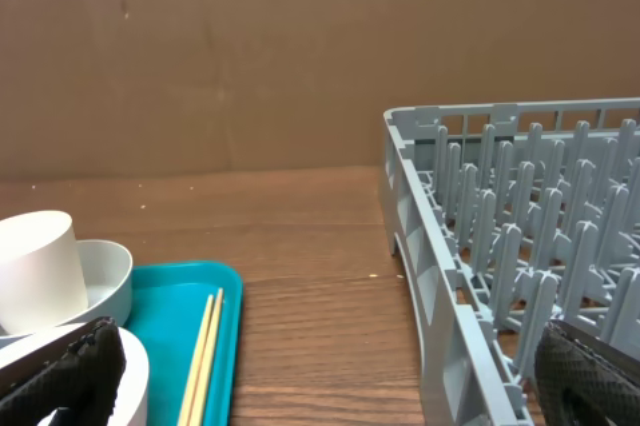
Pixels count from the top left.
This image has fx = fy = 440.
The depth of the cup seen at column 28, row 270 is 29.9 centimeters.
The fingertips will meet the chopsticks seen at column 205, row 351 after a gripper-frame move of 9.1 centimeters to the left, 17.3 centimeters down and 16.5 centimeters forward.
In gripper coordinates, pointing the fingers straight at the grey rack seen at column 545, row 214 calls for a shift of 17.4 centimeters to the right and 9.6 centimeters down.
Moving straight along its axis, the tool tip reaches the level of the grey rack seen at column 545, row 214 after 23.6 centimeters.
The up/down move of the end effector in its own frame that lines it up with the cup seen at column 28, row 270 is 10.8 centimeters down.
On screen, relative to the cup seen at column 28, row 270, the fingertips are lower.
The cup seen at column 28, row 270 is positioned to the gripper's left.
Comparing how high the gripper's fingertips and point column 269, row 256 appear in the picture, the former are lower.
